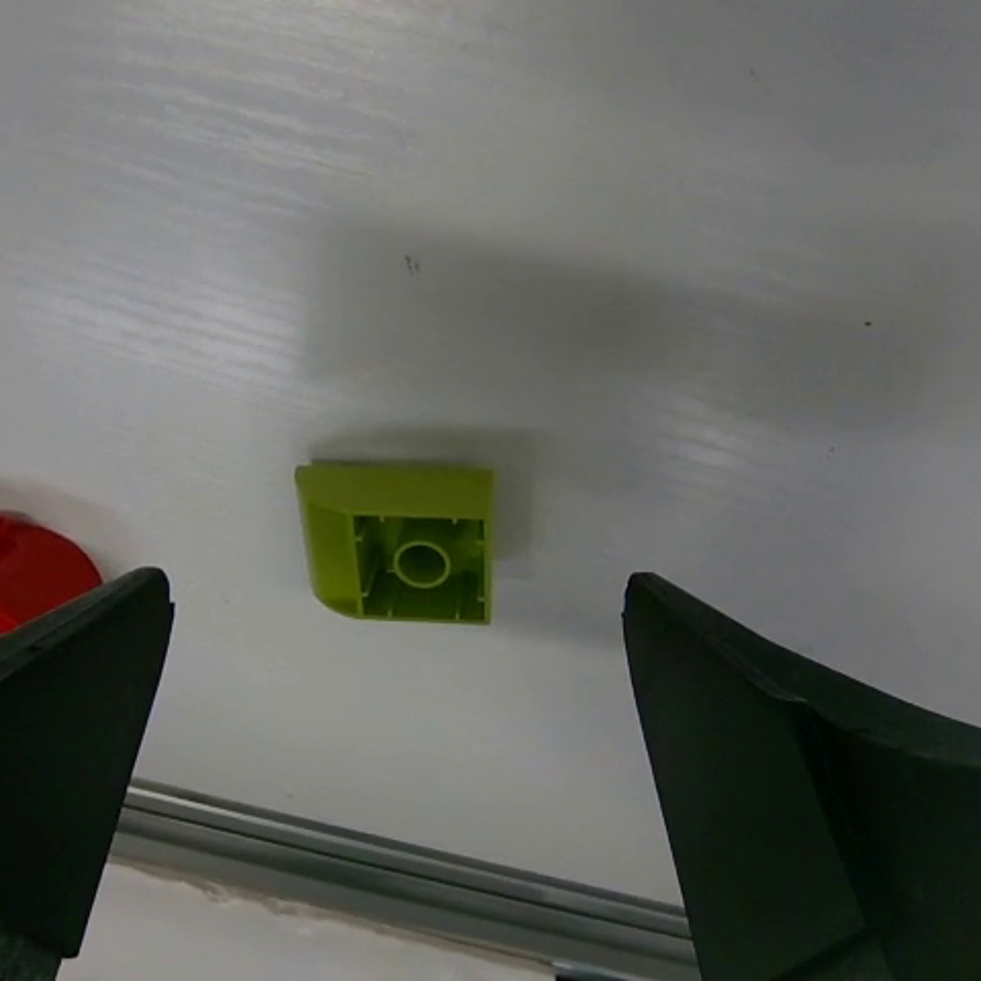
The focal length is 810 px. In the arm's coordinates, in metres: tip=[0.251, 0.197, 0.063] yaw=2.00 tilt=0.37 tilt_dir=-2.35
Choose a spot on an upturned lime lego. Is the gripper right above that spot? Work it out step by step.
Upturned lime lego: pixel (403, 542)
Going straight down, the gripper lands at: (419, 495)
Offset right in the image ≈ -0.003 m
Offset up in the image ≈ -0.011 m
Image right, in the arm's axes = (cos(yaw), sin(yaw)) = (cos(2.00), sin(2.00)) = (-0.416, 0.909)
Image up, in the arm's axes = (-sin(yaw), cos(yaw)) = (-0.909, -0.416)
Move = offset right * image right + offset up * image up = -0.003 * (-0.416, 0.909) + (-0.011) * (-0.909, -0.416) = (0.011, 0.002) m
Target = tip + move = (0.251, 0.197) + (0.011, 0.002) = (0.262, 0.199) m
Distance to move = sqrt(0.011^2 + 0.002^2) = 0.011 m
Lined up (within 0.02 m)? 0.011 < 0.02, so yes
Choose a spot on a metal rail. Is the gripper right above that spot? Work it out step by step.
Metal rail: pixel (366, 869)
Going straight down, the gripper lands at: (419, 495)
Offset right in the image ≈ -0.021 m
Offset up in the image ≈ -0.169 m
Image right, in the arm's axes = (cos(yaw), sin(yaw)) = (cos(2.00), sin(2.00)) = (-0.416, 0.909)
Image up, in the arm's axes = (-sin(yaw), cos(yaw)) = (-0.909, -0.416)
Move = offset right * image right + offset up * image up = -0.021 * (-0.416, 0.909) + (-0.169) * (-0.909, -0.416) = (0.162, 0.051) m
Target = tip + move = (0.251, 0.197) + (0.162, 0.051) = (0.413, 0.248) m
Distance to move = sqrt(0.162^2 + 0.051^2) = 0.170 m
Lined up (within 0.02 m)? 0.170 >= 0.02, so no
